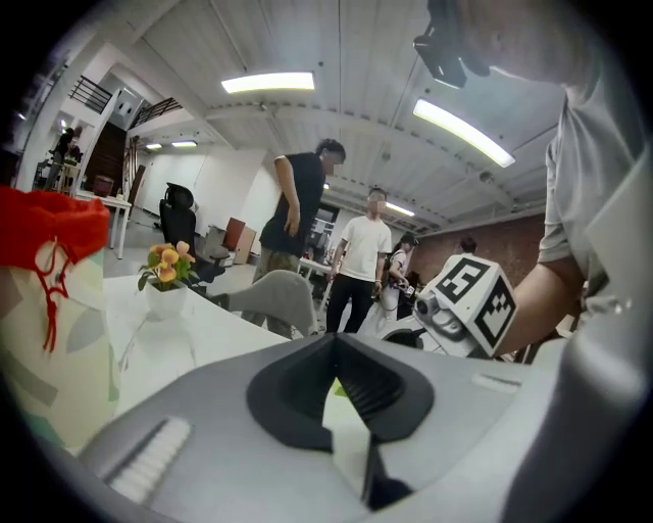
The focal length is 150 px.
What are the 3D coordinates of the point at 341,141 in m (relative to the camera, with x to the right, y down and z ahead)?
(0.205, -2.116, 2.365)

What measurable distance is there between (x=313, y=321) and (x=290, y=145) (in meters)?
3.640

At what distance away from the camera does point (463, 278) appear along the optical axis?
5.01 inches

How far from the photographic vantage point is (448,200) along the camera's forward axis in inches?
109.90

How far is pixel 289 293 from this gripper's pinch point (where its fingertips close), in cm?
79.8

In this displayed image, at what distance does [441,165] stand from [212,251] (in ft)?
14.721

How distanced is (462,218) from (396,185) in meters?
1.968

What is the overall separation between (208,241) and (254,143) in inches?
100.37

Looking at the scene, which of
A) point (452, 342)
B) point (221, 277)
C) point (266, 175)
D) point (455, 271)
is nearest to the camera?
point (452, 342)

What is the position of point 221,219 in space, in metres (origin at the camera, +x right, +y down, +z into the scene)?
(-2.570, -0.953, 3.164)

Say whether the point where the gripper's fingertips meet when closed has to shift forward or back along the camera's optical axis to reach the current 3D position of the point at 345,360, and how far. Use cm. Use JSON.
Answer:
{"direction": "back", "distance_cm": 2.1}

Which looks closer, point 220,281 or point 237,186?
point 220,281

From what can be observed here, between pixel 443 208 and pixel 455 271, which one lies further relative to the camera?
pixel 443 208

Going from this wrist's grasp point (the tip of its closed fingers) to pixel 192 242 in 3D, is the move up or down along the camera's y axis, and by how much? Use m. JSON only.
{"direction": "up", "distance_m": 0.184}

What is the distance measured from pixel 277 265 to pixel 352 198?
12.504 ft

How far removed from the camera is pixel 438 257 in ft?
11.949

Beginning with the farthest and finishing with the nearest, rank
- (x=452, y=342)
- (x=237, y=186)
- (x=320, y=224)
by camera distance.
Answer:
(x=320, y=224)
(x=237, y=186)
(x=452, y=342)

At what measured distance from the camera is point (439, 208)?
3.318 meters

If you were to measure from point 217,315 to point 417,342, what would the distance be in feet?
1.332

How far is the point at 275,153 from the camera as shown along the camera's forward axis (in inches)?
131.25

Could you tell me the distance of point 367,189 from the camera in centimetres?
379.9

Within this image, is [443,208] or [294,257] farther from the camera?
[443,208]

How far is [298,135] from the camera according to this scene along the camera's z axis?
2485mm

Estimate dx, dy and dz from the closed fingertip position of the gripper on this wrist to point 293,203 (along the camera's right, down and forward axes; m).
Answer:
(-0.226, -0.384, 0.765)

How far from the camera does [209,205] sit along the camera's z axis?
3.144 m

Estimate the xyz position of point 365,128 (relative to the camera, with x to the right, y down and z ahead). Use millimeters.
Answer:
(497, -1816, 1721)

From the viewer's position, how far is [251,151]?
3073 millimetres
